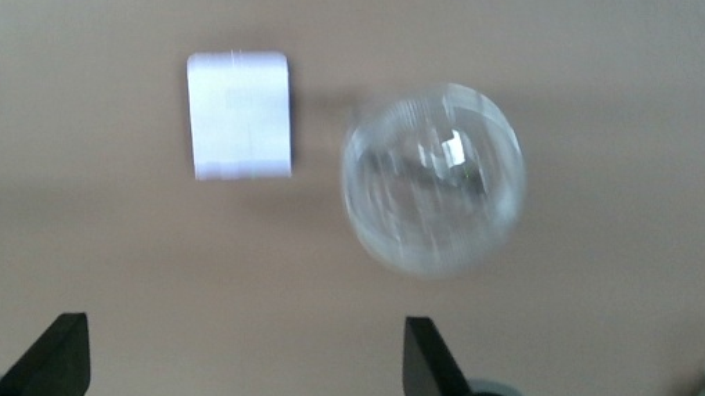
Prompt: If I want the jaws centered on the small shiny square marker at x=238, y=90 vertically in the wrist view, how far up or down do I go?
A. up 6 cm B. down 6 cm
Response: A

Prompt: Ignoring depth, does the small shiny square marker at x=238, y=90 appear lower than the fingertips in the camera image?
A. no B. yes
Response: A

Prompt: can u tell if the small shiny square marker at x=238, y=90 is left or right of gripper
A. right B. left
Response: B

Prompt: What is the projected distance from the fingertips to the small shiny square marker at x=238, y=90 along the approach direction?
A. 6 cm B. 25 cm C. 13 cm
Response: B

